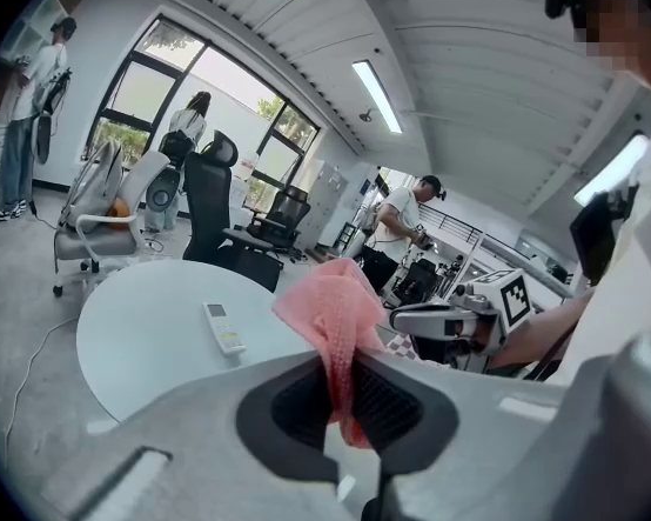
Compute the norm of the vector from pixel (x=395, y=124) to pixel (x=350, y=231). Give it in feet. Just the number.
9.1

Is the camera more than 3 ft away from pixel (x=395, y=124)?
Yes.

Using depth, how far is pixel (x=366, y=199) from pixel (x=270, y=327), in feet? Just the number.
14.8

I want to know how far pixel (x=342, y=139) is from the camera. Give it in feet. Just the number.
11.4

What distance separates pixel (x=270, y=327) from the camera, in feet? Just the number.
1.4

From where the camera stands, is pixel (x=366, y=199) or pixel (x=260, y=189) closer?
pixel (x=260, y=189)

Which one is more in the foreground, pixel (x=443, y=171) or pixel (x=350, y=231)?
pixel (x=443, y=171)

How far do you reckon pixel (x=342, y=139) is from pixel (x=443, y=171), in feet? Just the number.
7.3

